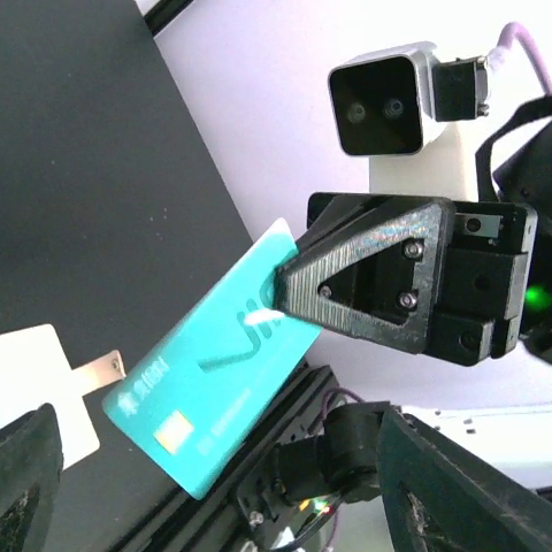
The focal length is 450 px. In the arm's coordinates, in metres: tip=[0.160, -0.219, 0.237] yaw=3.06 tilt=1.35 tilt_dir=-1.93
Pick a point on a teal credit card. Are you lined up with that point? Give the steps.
Teal credit card: pixel (189, 403)
Spot straight below the gripper: left of the image
Offset right in the image ≈ 0.022 m
Offset up in the image ≈ 0.028 m
Image right, in the arm's axes = (cos(yaw), sin(yaw)) = (cos(3.06), sin(3.06)) = (-0.997, 0.082)
Image up, in the arm's axes = (-sin(yaw), cos(yaw)) = (-0.082, -0.997)
Move = offset right × image right + offset up × image up = 0.022 × (-0.997, 0.082) + 0.028 × (-0.082, -0.997) = (-0.024, -0.026) m
New position = tip + move = (0.160, -0.219) + (-0.024, -0.026) = (0.136, -0.245) m
Length of the move = √((-0.024)² + (-0.026)²) = 0.035 m
Lined up (within 0.02 m)? 0.035 ≥ 0.02, so no
